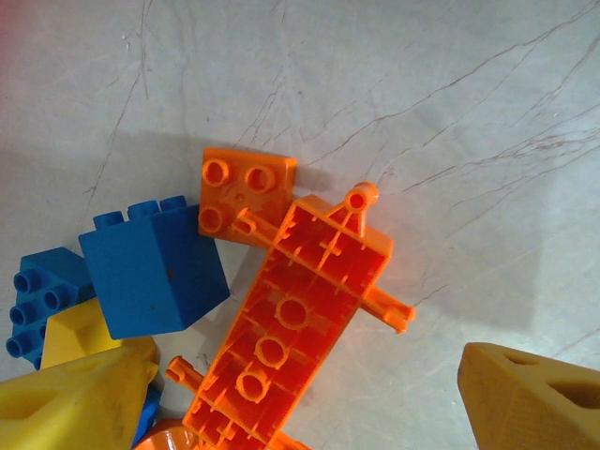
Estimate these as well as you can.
The smooth blue cube at (157, 276) would fall on which page of a book spread, left or right, if the image is printed mirrored? -> right
If air were blown at the smooth blue cube at (157, 276) from the outside inward toward the photo's middle, which way would the smooth blue cube at (157, 276) be pushed, left or right? -> right
